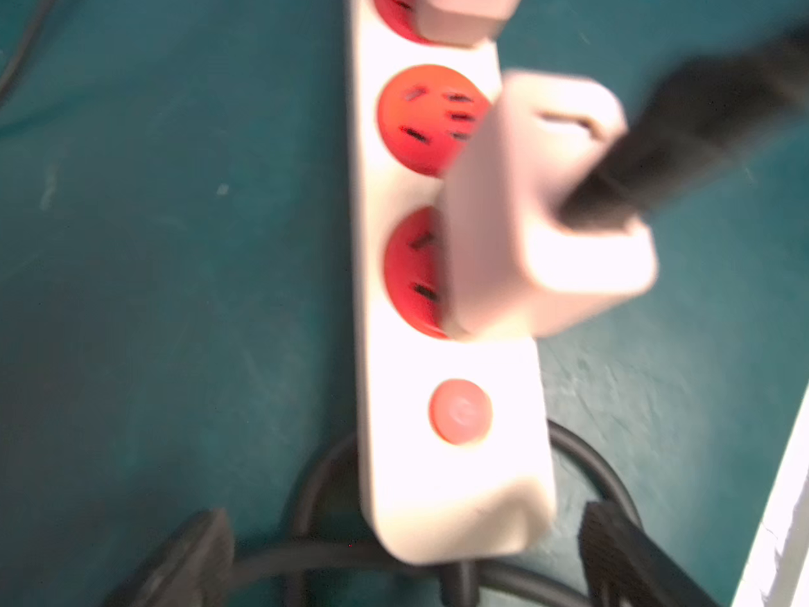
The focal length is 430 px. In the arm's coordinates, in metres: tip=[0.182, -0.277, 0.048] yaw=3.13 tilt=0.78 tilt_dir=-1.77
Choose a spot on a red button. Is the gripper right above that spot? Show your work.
Red button: at (462, 415)
Going straight down, the gripper lands at: (403, 500)
Error right in the image: about 0.014 m
Error up in the image: about 0.017 m
Image right, in the arm's axes = (cos(yaw), sin(yaw)) = (cos(3.13), sin(3.13)) = (-1.000, 0.012)
Image up, in the arm's axes = (-sin(yaw), cos(yaw)) = (-0.012, -1.000)
Move = error right * image right + error up * image up = 0.014 * (-1.000, 0.012) + 0.017 * (-0.012, -1.000) = (-0.014, -0.017) m
Target = tip + move = (0.182, -0.277) + (-0.014, -0.017) = (0.168, -0.294) m
Length of the move = sqrt((-0.014)^2 + (-0.017)^2) = 0.022 m
Lined up (within 0.02 m)? 0.022 >= 0.02, so no
